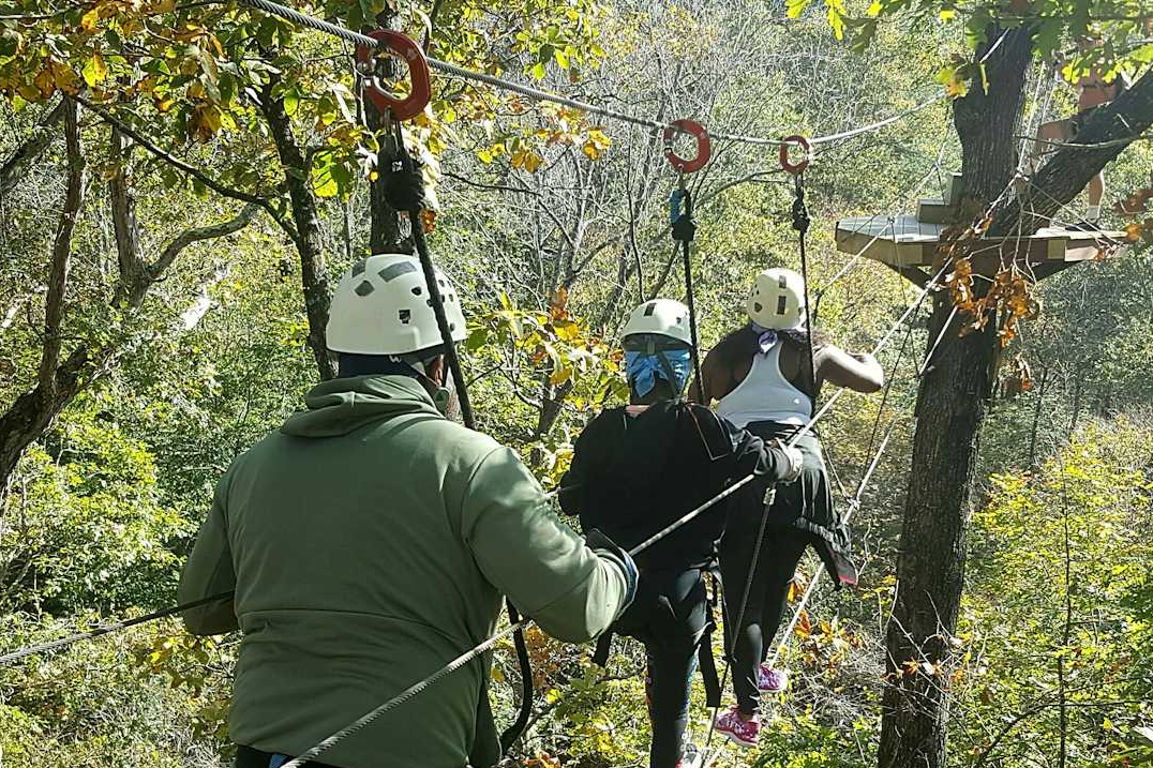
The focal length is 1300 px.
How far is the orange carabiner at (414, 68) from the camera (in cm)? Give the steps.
Endpoints: (394, 29), (394, 121)
Real size ≈ 20.2 cm
Apparent size = 121 - 29 = 92 px
Depth = focal length * real size / apparent size = 1300 * 20.2 / 92 = 285.4 cm
